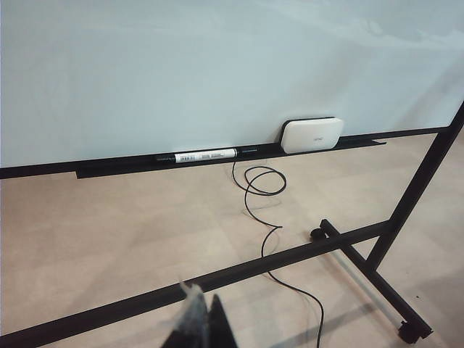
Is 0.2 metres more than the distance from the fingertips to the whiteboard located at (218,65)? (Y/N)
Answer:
N.
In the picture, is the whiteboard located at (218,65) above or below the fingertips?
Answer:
Above.
